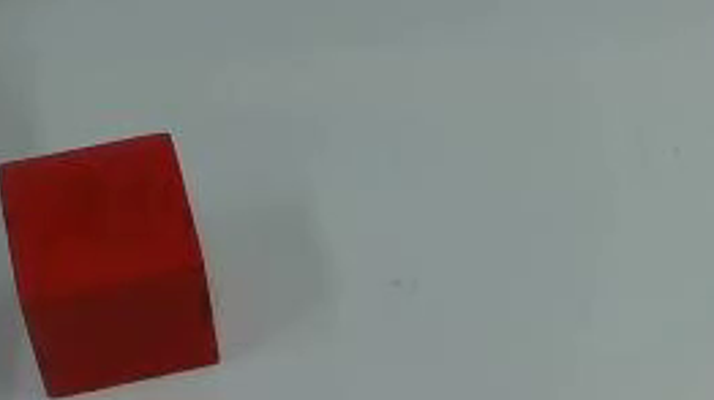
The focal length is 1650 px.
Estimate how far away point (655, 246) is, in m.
0.494
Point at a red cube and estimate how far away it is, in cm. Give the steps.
Location: (99, 219)
Endpoints: (84, 150), (130, 379)
Span in the image = √((130 − 84)² + (379 − 150)²) = 234 px
Real span ≈ 6.5 cm
Depth = focal length × real span / span in the image = 1650 × 6.5 / 234 = 45.8 cm
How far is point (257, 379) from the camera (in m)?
0.466
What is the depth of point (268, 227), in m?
0.503
